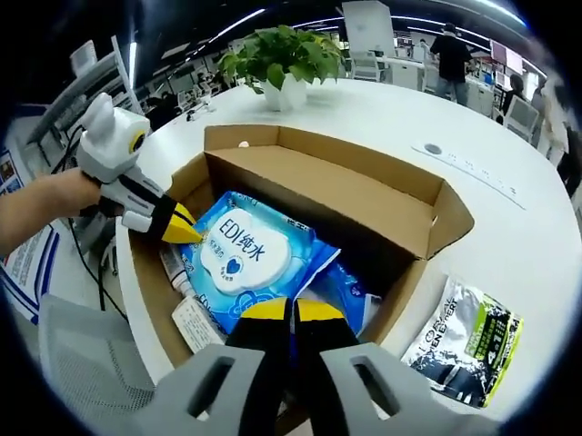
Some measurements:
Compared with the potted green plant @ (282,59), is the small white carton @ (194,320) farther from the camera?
no

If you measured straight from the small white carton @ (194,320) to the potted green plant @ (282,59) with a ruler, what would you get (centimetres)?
approx. 57.6 centimetres

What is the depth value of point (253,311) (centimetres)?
approx. 9.1 centimetres

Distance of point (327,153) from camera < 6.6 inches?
no

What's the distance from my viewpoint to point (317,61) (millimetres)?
approx. 405 millimetres

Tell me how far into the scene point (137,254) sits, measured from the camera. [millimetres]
approx. 156 millimetres

